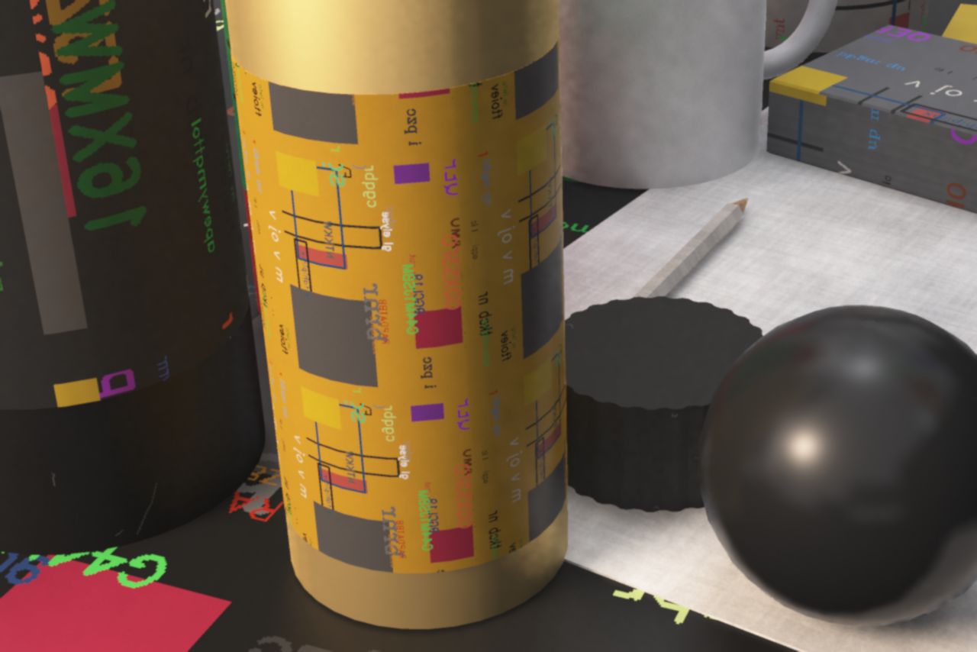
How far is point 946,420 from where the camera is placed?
1.031 ft

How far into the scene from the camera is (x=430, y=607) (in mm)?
352

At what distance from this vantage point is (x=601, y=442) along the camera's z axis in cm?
38.5

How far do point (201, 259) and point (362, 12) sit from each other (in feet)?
0.337

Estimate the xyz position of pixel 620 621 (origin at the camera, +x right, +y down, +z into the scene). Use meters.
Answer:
(0.029, 0.064, 0.355)

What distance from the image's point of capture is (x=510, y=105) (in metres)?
0.306

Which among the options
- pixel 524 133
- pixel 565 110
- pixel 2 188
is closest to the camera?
pixel 524 133

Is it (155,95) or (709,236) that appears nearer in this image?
(155,95)

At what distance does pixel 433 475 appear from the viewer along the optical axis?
0.335m

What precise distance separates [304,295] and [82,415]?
0.076 m

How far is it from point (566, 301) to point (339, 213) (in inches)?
7.22

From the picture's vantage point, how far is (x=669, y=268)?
1.594 feet

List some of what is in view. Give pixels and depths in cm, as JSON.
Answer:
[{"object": "cap", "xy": [645, 396], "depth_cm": 38.1}]

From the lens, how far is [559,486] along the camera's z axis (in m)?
0.361

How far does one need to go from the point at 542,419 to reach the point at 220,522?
9.4 centimetres

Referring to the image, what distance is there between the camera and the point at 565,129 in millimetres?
557

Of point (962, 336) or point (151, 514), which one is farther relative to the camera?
point (962, 336)

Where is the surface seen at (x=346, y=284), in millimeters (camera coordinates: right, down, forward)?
(-27, -8, 316)
